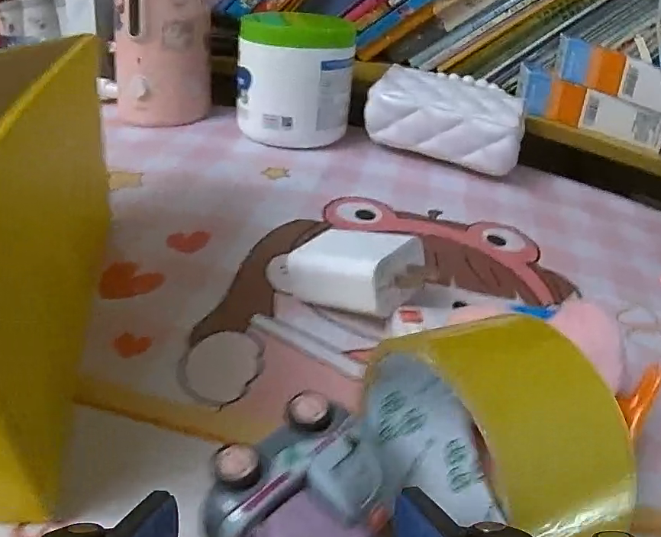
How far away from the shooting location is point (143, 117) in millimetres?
467

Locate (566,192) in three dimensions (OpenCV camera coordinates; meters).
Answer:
(0.199, -0.069, 0.452)

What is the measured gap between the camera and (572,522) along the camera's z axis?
0.391 feet

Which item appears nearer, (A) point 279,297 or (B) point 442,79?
(A) point 279,297

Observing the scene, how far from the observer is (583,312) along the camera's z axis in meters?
0.202

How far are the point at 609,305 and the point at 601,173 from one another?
228 millimetres

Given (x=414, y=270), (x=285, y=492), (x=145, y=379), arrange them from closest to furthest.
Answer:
1. (x=285, y=492)
2. (x=145, y=379)
3. (x=414, y=270)

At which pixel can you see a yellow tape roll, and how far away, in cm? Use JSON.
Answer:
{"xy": [533, 418], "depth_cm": 12.8}

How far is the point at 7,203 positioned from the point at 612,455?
7.03 inches

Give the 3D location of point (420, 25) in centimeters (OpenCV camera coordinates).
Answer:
(9.3, -25.1, 54.3)

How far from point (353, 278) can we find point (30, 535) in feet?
0.550

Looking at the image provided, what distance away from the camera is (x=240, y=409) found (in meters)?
0.221

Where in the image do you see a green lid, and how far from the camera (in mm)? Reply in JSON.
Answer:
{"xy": [298, 32], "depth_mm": 398}

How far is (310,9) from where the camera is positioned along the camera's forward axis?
0.552 m

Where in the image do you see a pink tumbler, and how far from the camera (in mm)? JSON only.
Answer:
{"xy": [162, 33], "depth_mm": 429}

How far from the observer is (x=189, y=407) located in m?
0.218

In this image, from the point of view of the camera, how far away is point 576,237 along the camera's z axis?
1.270ft

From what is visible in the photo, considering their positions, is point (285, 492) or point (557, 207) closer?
point (285, 492)

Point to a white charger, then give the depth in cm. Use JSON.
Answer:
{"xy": [357, 273], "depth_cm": 24.9}

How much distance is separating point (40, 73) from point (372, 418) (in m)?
0.235

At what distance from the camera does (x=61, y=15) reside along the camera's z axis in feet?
2.273

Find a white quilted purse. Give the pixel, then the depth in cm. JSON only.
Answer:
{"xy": [445, 117], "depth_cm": 42.2}
